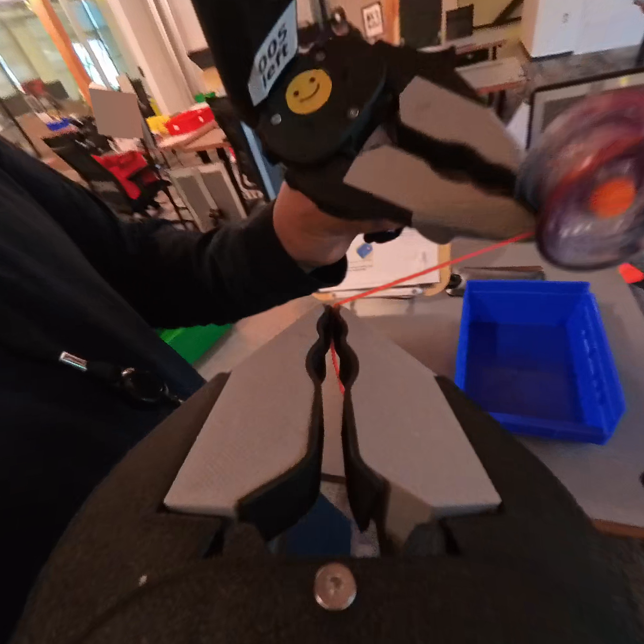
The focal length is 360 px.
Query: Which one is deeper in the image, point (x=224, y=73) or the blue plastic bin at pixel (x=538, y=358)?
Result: The blue plastic bin at pixel (x=538, y=358).
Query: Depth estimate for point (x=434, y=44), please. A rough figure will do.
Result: Approx. 101 inches.
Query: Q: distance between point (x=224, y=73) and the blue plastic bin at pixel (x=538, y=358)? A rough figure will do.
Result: Approx. 27 inches.
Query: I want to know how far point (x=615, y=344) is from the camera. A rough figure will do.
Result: Approx. 25 inches.
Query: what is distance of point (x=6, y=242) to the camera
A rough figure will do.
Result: Approx. 9 inches.
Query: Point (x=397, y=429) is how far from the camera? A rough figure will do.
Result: Approx. 3 inches.
